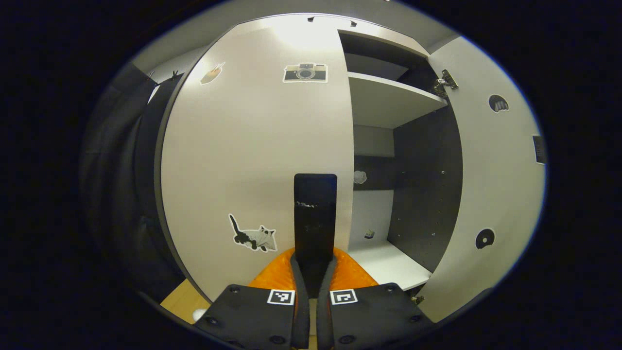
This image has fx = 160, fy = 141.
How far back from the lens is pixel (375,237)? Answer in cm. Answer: 50 cm.
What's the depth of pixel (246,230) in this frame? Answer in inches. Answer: 6 in.
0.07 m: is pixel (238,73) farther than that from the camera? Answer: Yes.
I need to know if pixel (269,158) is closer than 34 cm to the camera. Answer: Yes.
